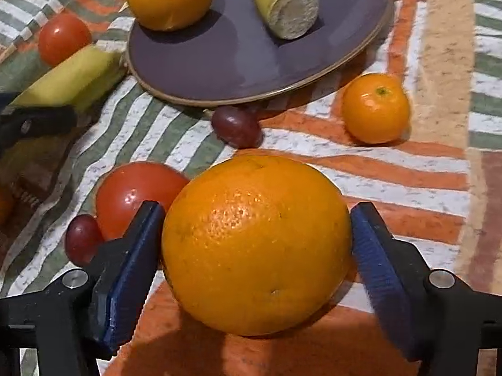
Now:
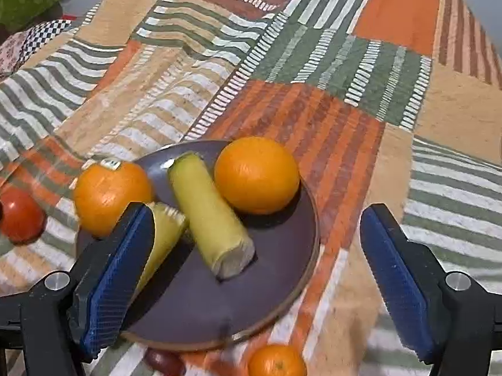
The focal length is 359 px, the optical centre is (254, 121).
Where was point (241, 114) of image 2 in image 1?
out of view
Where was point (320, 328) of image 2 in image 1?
[416, 68]
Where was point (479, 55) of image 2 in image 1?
out of view
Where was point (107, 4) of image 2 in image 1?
out of view
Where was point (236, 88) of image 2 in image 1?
out of view
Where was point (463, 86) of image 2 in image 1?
out of view
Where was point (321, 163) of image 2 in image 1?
out of view
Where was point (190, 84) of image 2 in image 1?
out of view
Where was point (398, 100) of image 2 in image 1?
out of view
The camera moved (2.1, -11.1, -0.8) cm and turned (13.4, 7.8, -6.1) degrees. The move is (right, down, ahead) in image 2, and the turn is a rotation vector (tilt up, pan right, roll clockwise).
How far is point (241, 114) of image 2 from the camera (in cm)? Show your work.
Same point in image 1: out of view, so can't triangulate
Depth ~ 36.8 cm
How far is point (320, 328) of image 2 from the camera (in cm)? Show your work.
Same point in image 1: (416, 68)
Lens distortion: too large to triangulate
Depth ~ 20.2 cm
